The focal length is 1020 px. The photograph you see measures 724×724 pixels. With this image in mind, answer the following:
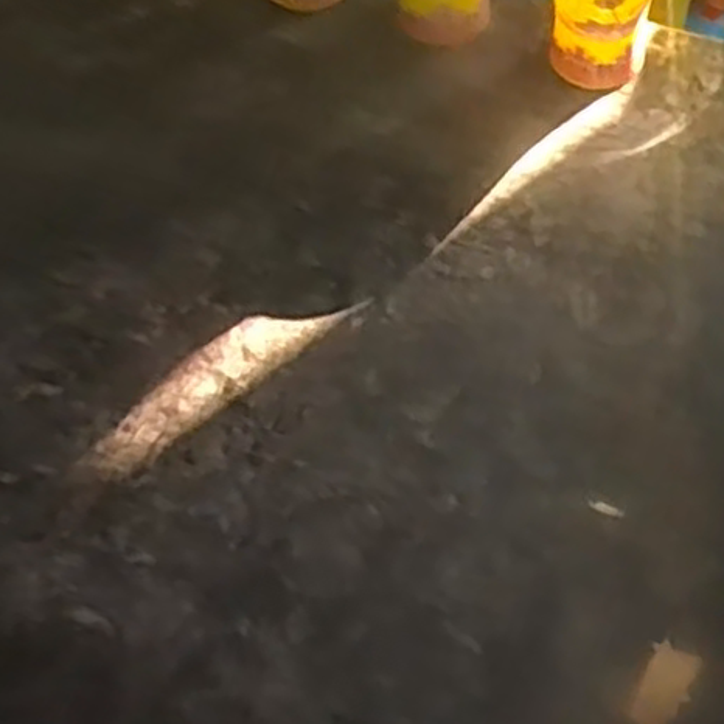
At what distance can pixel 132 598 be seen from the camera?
612 millimetres

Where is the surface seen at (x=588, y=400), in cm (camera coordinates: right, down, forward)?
(14.3, 2.4, 63.4)

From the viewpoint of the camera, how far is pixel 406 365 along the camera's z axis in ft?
2.185

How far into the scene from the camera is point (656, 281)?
0.671 metres

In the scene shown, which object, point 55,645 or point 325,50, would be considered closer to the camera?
point 55,645

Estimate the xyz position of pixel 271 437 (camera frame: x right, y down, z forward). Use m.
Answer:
(-0.053, 0.044, 0.654)

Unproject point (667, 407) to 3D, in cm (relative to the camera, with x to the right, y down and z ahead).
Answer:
(19.1, 2.9, 62.1)

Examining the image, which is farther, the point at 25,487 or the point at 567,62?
the point at 567,62

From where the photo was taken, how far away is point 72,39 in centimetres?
86.2

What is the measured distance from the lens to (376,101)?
2.603 ft

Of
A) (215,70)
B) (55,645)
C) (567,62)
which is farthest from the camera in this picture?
(215,70)

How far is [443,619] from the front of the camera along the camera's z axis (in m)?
0.581

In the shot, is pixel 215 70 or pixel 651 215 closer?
pixel 651 215

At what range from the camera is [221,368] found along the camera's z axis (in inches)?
26.90

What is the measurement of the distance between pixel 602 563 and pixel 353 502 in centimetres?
15.0

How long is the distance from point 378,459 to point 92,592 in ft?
0.563

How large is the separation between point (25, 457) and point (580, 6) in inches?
18.34

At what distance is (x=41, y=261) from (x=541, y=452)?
14.79 inches

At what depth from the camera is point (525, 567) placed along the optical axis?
590 mm

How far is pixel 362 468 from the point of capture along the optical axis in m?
0.632

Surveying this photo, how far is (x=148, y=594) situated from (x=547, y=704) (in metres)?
0.229

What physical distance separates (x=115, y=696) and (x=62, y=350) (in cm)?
23.2

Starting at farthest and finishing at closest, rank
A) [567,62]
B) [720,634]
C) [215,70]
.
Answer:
[215,70] → [567,62] → [720,634]
